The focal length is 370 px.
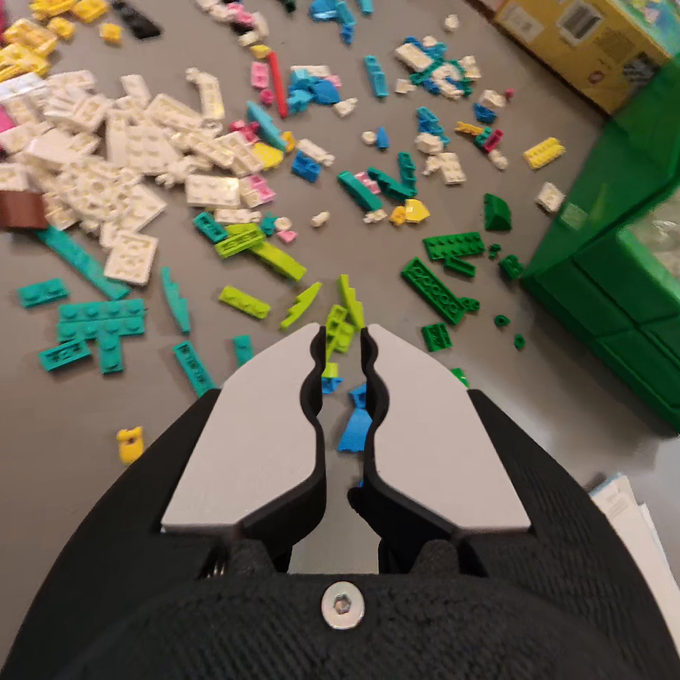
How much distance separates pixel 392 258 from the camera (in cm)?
23.2

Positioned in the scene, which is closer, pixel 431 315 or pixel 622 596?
pixel 622 596

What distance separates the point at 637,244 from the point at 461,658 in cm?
22.6

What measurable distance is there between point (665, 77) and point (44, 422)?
48.2 cm

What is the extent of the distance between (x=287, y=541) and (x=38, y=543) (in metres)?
0.125

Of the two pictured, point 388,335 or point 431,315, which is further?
point 431,315

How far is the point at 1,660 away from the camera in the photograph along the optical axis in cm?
12.4

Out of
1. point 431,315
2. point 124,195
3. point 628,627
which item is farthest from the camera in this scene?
point 431,315

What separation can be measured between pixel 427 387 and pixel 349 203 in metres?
0.169

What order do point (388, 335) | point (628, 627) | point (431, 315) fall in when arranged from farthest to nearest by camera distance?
point (431, 315), point (388, 335), point (628, 627)

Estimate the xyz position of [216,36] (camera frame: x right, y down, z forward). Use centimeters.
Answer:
(-7.5, -18.5, 23.2)

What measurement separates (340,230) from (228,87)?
0.108 meters

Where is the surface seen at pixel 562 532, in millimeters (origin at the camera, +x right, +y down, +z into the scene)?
(38, 33, 61)

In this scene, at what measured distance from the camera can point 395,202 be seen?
24.7 cm

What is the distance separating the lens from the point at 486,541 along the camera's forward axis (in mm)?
60

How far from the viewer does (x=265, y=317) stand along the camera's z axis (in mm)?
193

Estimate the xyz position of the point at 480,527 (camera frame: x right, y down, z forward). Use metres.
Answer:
(0.024, 0.033, 0.062)

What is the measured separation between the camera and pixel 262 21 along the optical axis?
242 millimetres

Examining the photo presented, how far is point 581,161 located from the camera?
340 mm

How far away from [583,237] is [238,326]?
7.93 inches

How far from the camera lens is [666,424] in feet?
0.919

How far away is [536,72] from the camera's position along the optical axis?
13.92 inches
